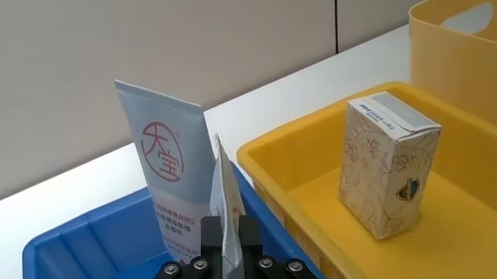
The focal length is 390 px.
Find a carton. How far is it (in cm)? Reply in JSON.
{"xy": [388, 165], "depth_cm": 26.4}
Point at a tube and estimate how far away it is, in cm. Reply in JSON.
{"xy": [172, 208], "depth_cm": 23.7}
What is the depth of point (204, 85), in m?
0.521
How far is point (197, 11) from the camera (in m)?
0.463
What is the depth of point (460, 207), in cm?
32.0
